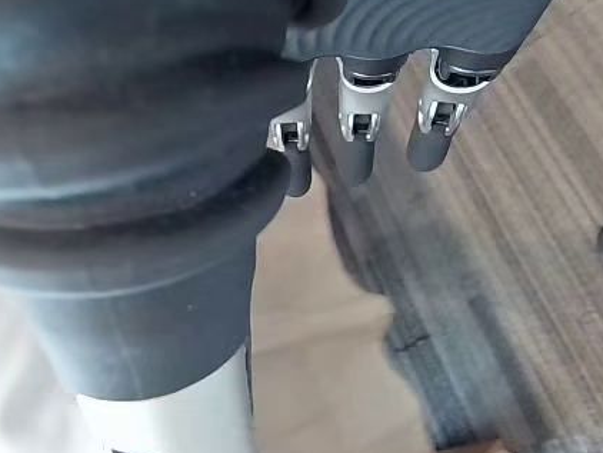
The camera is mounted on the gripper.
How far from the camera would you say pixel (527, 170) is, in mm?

613 mm, roughly.

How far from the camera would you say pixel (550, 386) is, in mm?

603 mm, roughly.

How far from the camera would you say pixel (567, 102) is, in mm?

579 mm, roughly.

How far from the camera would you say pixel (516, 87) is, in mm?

620 mm, roughly.

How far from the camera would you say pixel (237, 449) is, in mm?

85 mm, roughly.

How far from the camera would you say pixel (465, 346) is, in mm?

676 mm, roughly.

